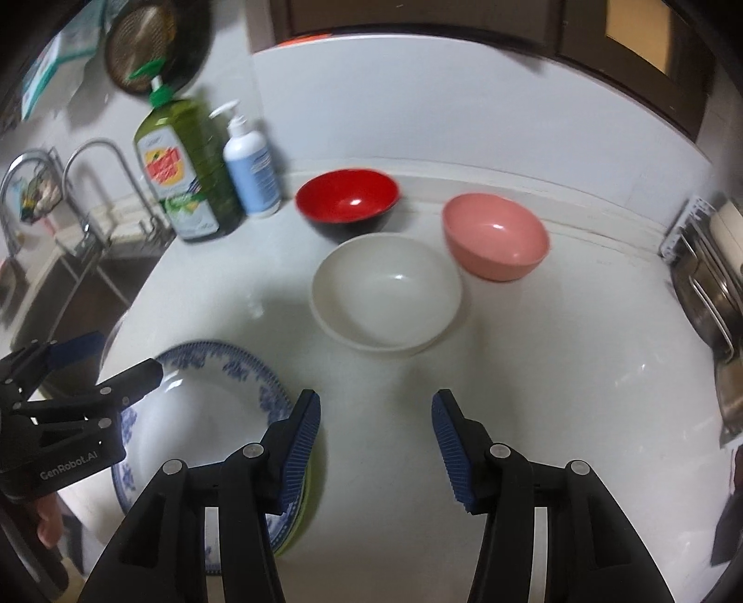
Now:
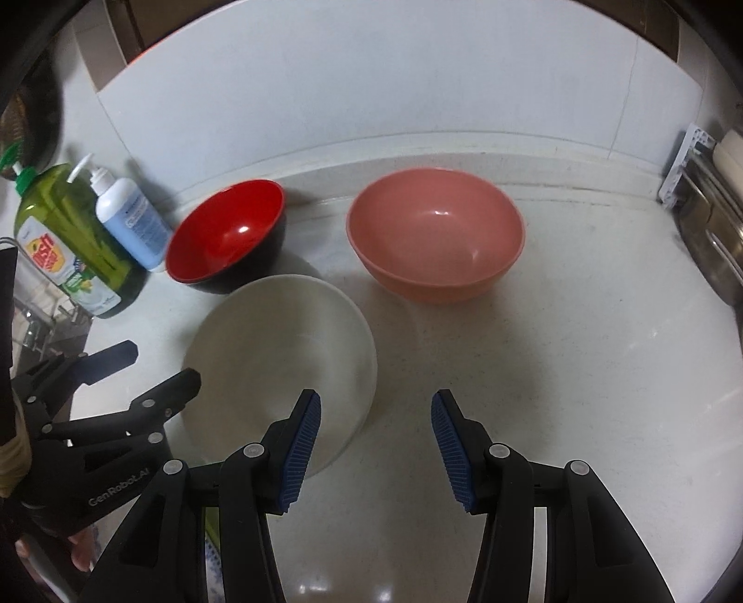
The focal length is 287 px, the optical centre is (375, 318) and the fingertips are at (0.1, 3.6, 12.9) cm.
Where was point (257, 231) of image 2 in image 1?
[369, 206]
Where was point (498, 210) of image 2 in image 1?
[536, 231]
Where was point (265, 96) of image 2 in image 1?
[394, 113]
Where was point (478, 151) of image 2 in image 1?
[527, 191]
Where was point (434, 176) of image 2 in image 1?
[497, 202]
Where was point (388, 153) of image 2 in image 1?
[466, 178]
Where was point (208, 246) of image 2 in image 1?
[327, 204]
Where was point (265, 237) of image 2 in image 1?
[377, 212]
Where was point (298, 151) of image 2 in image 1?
[404, 159]
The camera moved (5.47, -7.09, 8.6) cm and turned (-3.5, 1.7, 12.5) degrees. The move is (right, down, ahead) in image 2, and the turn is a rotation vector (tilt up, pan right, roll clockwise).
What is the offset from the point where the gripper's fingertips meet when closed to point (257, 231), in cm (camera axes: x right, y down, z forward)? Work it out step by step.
Match in image 1: (369, 206)
Lens distortion: too large to triangulate
Estimated depth ≈ 23.9 cm
Right of the camera ≈ -11.0 cm
Down from the camera ≈ -8.1 cm
From the fingertips = (right, down, depth) - fingertips = (-11.0, -8.1, 23.9) - (0.1, 3.6, 12.9) = (-11.1, -11.7, 11.0) cm
If I closed now, would that point be between the fingertips? no
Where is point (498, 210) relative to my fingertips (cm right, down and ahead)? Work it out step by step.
Match in image 1: (536, 231)
Lens distortion: too large to triangulate
Estimated depth ≈ 19.1 cm
Right of the camera ≈ 9.2 cm
Down from the camera ≈ -8.2 cm
From the fingertips = (right, down, depth) - fingertips = (9.2, -8.2, 19.1) - (0.1, 3.6, 12.9) = (9.1, -11.8, 6.2) cm
If I closed now, would that point be between the fingertips? no
